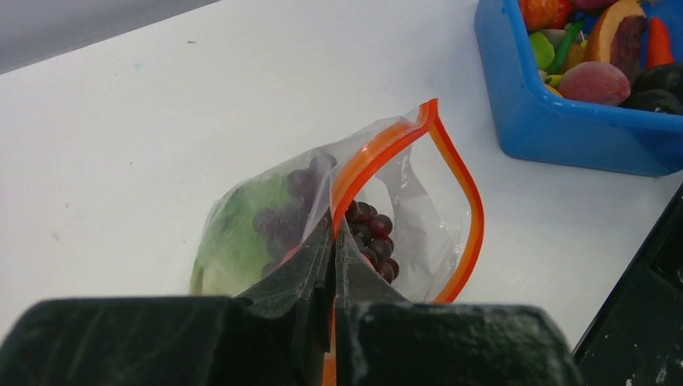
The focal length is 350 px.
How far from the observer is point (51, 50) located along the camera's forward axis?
1.578ft

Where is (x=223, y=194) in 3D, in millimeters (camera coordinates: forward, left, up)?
(399, 140, 3)

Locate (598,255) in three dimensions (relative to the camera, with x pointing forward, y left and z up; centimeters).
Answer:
(41.6, -30.4, -7.0)

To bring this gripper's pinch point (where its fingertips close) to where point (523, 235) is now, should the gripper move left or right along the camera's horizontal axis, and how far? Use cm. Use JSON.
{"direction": "right", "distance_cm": 21.7}

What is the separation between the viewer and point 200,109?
1.503ft

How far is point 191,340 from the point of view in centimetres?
3.1

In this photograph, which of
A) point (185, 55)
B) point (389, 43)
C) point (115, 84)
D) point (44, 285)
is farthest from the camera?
point (389, 43)

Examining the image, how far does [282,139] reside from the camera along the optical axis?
1.473 ft

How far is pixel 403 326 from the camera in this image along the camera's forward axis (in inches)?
1.27

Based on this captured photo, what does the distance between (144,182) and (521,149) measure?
465mm

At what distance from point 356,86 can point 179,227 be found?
30.9cm

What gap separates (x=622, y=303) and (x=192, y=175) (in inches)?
20.06

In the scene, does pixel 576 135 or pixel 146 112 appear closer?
pixel 576 135

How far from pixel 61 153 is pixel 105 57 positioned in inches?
6.62

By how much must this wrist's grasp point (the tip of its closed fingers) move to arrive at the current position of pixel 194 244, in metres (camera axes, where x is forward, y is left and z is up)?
(0.215, 0.154, -0.034)

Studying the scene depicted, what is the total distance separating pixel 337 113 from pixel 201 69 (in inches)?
8.10

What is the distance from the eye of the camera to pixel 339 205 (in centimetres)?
10.5

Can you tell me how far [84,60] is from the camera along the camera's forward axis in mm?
477

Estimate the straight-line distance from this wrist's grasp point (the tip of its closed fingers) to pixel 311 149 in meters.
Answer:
0.308

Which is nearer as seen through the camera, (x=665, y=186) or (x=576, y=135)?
(x=576, y=135)

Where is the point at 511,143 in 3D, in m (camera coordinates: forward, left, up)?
(0.458, -0.217, 0.071)

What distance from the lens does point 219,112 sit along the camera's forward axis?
0.460 metres

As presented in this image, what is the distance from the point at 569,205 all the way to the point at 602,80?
0.515 ft

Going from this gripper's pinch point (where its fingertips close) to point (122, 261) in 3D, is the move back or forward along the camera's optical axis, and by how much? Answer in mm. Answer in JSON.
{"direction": "forward", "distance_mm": 197}

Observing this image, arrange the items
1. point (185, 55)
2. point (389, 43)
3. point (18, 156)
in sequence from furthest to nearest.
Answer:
point (389, 43)
point (185, 55)
point (18, 156)

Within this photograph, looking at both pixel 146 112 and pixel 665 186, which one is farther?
pixel 665 186

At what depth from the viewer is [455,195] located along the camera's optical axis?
1.429 ft
